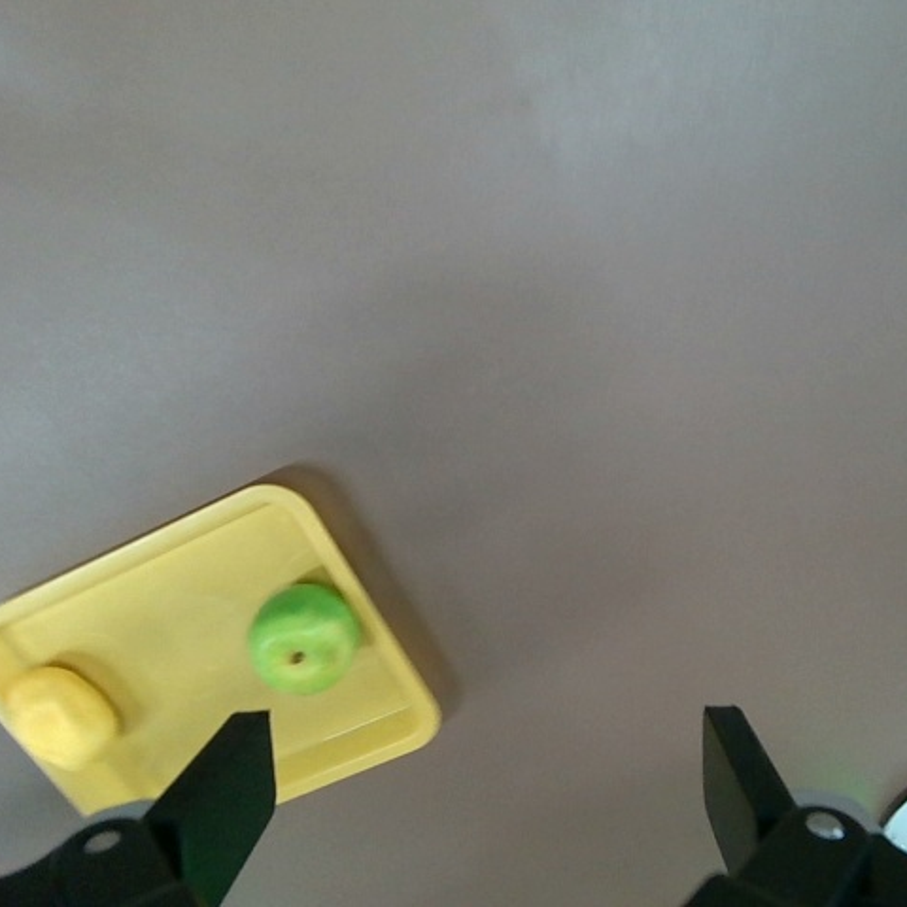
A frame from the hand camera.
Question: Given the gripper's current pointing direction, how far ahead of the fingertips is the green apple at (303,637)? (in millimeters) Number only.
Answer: 360

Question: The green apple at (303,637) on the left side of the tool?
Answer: yes

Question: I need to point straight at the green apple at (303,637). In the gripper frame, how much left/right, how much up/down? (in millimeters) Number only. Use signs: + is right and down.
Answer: [-157, 115]

